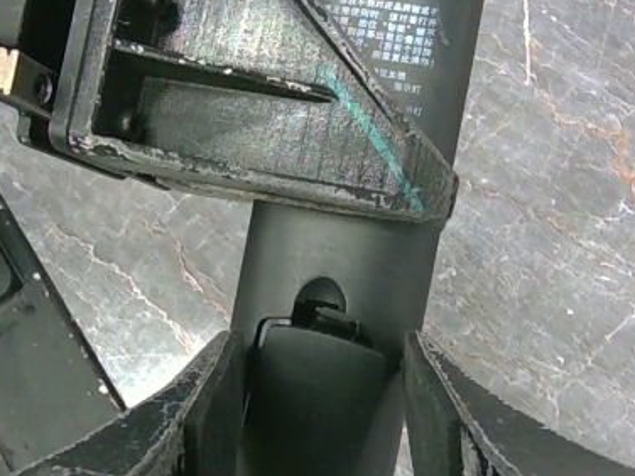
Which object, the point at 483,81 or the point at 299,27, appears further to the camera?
the point at 483,81

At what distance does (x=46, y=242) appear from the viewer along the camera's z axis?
374 millimetres

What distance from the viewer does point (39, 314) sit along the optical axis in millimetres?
357

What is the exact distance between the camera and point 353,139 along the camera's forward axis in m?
0.13

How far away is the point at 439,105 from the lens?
0.456 feet

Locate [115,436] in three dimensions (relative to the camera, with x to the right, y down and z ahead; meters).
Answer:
(-0.027, 0.027, 0.089)

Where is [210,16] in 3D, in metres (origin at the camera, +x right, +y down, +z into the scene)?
(-0.022, -0.046, 0.139)

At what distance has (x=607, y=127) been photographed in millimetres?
379

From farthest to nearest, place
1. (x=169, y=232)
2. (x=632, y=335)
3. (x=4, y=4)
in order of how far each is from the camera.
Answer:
1. (x=169, y=232)
2. (x=632, y=335)
3. (x=4, y=4)

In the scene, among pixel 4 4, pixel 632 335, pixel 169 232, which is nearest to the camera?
pixel 4 4

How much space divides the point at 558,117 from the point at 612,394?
0.16m

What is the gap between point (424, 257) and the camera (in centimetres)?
14.9

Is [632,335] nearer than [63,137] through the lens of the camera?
No

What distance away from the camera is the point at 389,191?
5.19 inches

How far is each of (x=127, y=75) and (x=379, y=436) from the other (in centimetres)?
9.4

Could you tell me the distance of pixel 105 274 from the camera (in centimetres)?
36.5

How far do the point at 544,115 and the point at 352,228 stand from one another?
0.28 metres

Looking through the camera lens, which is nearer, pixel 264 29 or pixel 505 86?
pixel 264 29

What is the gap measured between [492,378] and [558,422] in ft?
0.13

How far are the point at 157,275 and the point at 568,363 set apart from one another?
0.731 ft

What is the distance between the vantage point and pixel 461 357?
0.34m

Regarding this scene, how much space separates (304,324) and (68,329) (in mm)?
247

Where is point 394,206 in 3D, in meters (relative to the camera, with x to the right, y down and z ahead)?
(0.015, -0.006, 0.132)
